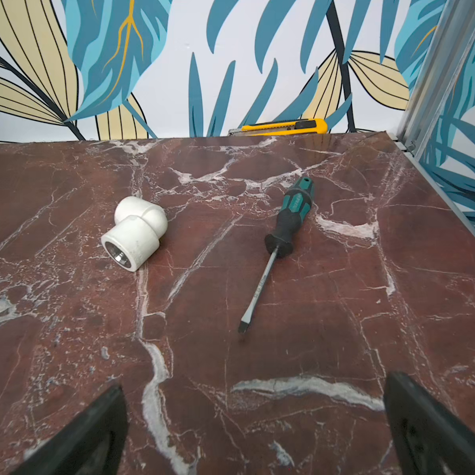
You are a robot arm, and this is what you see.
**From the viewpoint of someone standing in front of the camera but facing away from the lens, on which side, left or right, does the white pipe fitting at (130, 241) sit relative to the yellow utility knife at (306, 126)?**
Left.

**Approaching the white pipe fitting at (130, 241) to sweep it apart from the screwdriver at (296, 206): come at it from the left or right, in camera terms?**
Right.

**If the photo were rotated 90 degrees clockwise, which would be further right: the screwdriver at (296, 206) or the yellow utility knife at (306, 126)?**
The yellow utility knife.

